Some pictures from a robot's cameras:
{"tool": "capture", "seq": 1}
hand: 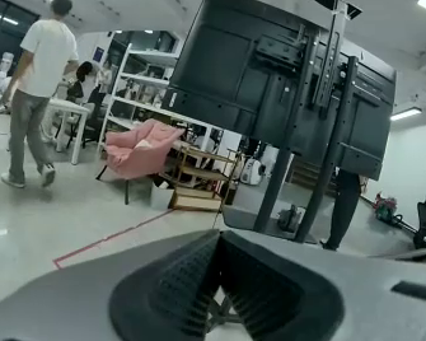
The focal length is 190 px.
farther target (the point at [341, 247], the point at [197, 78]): The point at [341, 247].
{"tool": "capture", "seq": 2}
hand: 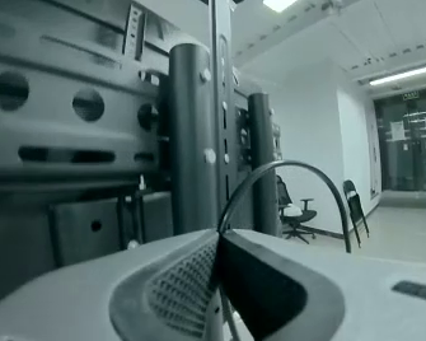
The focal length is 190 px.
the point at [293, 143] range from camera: 3.44 m.
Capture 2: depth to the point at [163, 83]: 0.21 m.
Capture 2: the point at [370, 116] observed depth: 3.77 m.
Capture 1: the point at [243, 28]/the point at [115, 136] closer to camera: The point at [243, 28].
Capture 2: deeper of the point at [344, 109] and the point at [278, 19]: The point at [344, 109].
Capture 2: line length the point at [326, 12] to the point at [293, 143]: 2.54 m.
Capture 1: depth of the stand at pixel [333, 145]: 0.71 m.
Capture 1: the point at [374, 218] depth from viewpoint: 3.32 m.
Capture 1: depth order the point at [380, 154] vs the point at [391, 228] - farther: The point at [391, 228].
